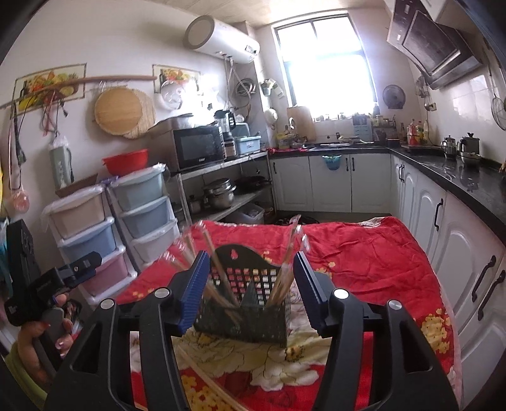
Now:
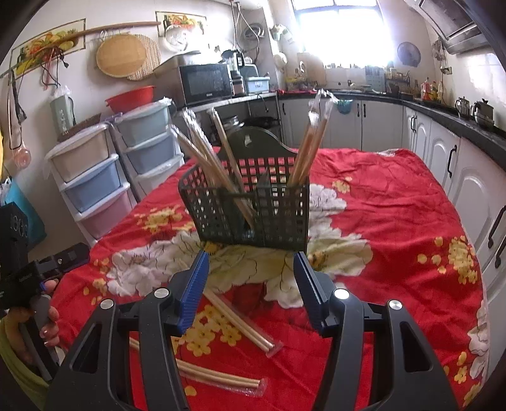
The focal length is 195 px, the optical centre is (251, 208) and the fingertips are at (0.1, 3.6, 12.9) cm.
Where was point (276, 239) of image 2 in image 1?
[260, 336]
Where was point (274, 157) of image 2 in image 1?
[258, 269]
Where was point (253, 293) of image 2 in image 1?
[241, 380]
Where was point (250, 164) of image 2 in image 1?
[237, 273]
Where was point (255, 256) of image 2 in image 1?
[242, 350]
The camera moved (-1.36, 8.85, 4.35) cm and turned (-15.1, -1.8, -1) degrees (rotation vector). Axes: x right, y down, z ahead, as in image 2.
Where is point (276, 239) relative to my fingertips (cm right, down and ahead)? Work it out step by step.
Same point in image 1: (260, 336)
Lens distortion: too large to triangulate
Depth ≈ 26.1 cm
Right of the camera ≈ 3.5 cm
Down from the camera ≈ 4.3 cm
Offset = (right, down, depth) - fingertips = (3.5, 4.3, 26.1) - (0.1, 3.6, 12.9) = (3.4, 0.7, 13.2) cm
Is that point where the fingertips would close? no
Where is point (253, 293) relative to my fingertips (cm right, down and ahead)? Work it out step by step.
Same point in image 1: (241, 380)
Lens distortion: too large to triangulate
Depth ≈ 21.8 cm
Right of the camera ≈ 0.3 cm
Down from the camera ≈ 10.3 cm
Offset = (right, down, depth) - fingertips = (0.3, 10.3, 21.8) - (0.1, 3.6, 12.9) = (0.2, 6.7, 8.9) cm
Is that point where the fingertips would close? no
